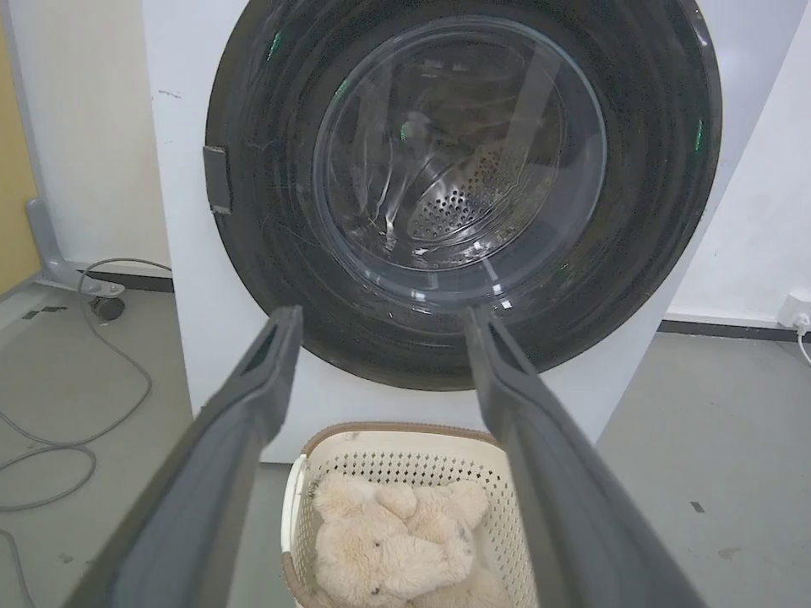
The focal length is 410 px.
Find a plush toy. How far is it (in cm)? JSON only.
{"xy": [381, 567], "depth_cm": 41.7}
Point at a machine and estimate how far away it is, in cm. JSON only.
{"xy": [438, 157], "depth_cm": 46.6}
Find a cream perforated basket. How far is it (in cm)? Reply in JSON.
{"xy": [422, 454], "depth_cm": 58.1}
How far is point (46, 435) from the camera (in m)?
0.659
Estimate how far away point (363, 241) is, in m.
0.496
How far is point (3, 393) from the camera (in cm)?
72.2
